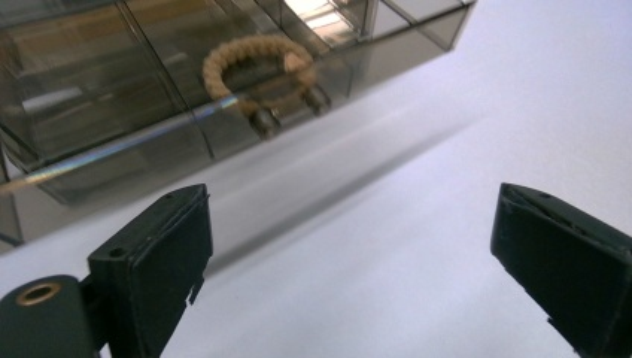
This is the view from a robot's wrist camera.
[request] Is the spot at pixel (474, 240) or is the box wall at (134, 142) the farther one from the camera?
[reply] The spot at pixel (474, 240).
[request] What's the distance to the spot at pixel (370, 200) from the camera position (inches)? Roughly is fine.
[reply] About 8 inches.
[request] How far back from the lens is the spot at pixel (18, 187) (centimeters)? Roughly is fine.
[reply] About 10 centimeters.
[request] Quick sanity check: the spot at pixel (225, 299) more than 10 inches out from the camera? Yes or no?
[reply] No.
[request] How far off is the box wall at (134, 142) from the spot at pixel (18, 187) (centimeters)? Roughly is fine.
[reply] About 3 centimeters.
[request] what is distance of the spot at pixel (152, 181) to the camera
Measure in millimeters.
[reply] About 126 millimeters.
